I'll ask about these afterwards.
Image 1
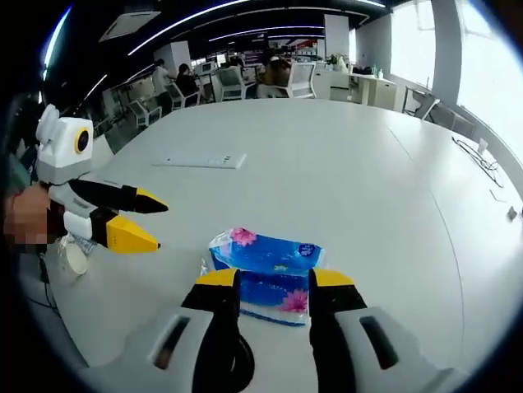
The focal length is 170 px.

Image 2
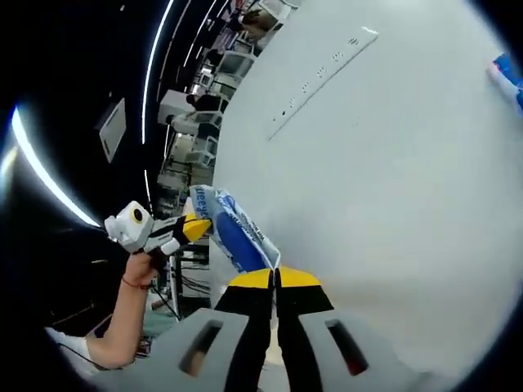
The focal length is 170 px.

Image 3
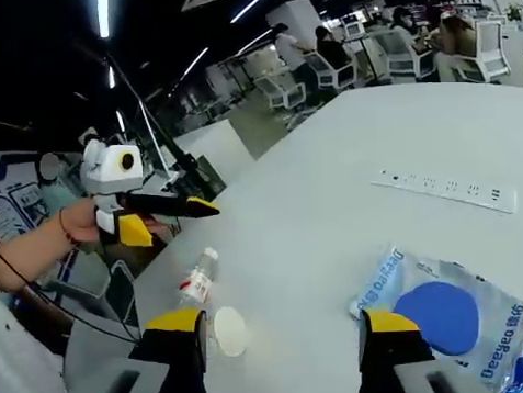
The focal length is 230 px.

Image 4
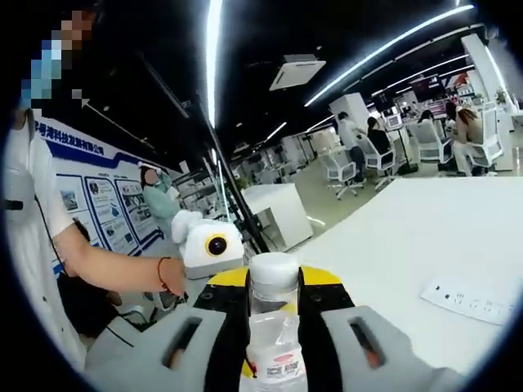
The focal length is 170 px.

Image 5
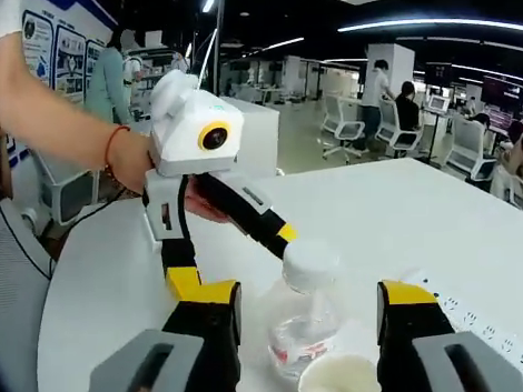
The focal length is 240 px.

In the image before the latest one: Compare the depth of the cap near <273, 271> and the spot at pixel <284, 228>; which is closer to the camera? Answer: cap near <273, 271>
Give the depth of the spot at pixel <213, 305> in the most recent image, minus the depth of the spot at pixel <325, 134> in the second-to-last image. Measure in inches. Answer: -194.6
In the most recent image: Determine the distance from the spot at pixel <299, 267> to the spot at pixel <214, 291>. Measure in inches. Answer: 2.0
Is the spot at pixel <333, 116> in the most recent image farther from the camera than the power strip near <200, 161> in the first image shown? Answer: Yes.
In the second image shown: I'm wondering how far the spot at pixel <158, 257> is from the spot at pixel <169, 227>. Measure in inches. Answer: 2.4
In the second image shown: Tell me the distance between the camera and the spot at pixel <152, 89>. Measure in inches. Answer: 139.3
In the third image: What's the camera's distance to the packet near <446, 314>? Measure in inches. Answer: 6.4
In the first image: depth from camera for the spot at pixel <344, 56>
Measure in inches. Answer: 83.5
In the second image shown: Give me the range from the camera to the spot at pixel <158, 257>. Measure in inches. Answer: 9.3
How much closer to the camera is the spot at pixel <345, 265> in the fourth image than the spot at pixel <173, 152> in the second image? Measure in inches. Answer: 165.6
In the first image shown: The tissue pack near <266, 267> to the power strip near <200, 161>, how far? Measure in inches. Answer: 12.9
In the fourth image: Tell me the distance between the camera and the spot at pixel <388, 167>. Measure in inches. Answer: 89.6
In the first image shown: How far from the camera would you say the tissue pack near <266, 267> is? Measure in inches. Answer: 7.6
